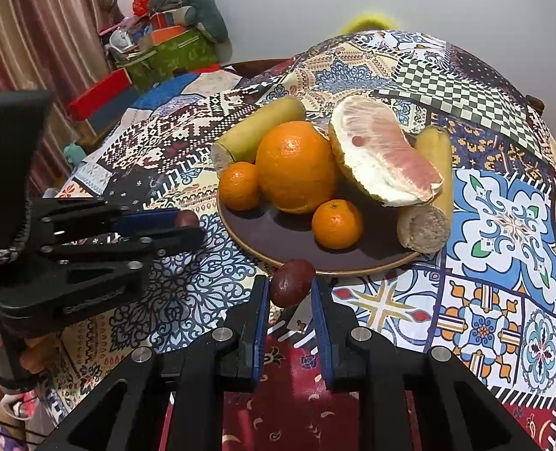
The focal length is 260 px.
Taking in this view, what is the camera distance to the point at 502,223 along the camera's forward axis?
156 mm

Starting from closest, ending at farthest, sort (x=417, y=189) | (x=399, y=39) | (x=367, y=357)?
(x=367, y=357), (x=417, y=189), (x=399, y=39)

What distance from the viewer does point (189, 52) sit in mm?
1267

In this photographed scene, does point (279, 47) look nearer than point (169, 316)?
No

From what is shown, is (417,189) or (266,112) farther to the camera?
(266,112)

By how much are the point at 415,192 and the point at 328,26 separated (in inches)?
56.53

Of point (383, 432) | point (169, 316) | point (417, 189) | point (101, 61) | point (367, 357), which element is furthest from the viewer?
point (101, 61)

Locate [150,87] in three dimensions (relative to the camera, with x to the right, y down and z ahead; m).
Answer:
(-0.806, -0.857, 1.346)

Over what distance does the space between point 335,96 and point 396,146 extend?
0.239 m

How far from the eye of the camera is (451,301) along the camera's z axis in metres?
0.129

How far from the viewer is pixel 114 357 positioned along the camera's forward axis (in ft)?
0.449

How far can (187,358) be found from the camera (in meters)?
0.068

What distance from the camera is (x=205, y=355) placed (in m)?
0.070

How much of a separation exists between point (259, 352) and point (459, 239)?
0.520ft

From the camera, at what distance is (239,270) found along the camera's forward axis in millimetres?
180

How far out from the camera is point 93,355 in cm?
13.7

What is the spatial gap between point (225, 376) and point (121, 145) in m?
0.429

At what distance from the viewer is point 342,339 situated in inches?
3.10

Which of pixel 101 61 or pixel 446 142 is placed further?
pixel 101 61

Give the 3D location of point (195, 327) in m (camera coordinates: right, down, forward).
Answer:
(-0.053, 0.065, 0.154)

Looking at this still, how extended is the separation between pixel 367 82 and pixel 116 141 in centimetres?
43.4

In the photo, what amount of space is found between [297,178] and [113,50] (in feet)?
6.358

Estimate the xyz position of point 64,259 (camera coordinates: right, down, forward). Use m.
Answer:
(-0.111, 0.018, 0.103)
